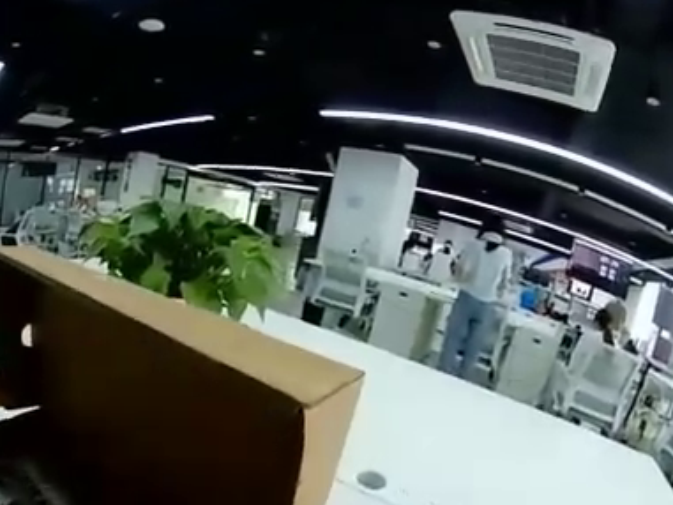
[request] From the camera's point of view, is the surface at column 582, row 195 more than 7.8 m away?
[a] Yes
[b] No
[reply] b
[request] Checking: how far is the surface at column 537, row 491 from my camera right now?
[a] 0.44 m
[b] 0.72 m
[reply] a
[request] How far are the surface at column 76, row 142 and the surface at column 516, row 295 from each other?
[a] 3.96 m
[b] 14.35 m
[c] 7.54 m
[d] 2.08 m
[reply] c
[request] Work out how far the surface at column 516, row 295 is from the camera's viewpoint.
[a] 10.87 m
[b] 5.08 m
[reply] b
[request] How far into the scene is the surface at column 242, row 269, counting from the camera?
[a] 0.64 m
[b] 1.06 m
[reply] a
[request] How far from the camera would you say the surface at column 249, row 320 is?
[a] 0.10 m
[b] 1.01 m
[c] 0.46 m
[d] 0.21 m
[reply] b
